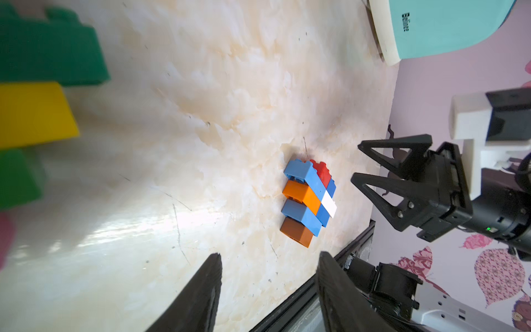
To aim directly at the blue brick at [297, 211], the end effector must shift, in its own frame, down.
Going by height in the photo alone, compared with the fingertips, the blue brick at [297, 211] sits higher.
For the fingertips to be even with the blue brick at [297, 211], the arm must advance 11.2 cm.
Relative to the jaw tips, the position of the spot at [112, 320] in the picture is lower.
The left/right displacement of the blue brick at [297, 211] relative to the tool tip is 3.7 cm to the right.
